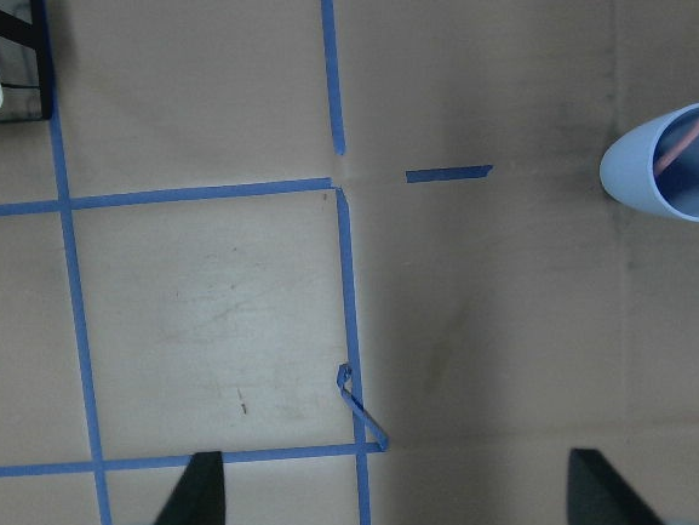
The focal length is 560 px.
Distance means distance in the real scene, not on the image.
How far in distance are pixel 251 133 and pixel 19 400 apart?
32.1 cm

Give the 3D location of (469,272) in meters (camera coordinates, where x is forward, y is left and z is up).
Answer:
(0.486, -0.104, -0.008)

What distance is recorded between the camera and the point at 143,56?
1.540 feet

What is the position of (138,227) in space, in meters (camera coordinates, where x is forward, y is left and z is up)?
(0.489, 0.183, 0.031)

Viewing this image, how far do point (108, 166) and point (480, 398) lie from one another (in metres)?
0.383

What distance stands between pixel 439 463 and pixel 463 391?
0.072m

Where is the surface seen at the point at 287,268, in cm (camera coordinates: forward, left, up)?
(49.1, 5.4, -0.5)

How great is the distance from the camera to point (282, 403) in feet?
1.665

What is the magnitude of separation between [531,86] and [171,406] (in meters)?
0.420

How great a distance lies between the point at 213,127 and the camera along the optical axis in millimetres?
476

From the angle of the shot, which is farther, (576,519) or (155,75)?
(155,75)

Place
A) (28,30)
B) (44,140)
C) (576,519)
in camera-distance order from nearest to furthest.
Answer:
(576,519)
(28,30)
(44,140)

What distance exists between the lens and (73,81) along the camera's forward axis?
18.65 inches

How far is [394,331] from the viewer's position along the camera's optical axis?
19.51 inches

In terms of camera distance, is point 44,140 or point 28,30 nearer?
point 28,30

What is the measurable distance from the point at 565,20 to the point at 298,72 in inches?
8.84

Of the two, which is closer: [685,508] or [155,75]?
[155,75]

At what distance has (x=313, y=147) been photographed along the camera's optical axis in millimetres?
476

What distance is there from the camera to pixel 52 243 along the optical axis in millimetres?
493

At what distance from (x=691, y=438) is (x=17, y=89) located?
2.171 feet

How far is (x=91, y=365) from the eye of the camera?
508 millimetres

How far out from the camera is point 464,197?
1.566ft

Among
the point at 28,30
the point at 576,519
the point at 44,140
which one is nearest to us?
the point at 576,519
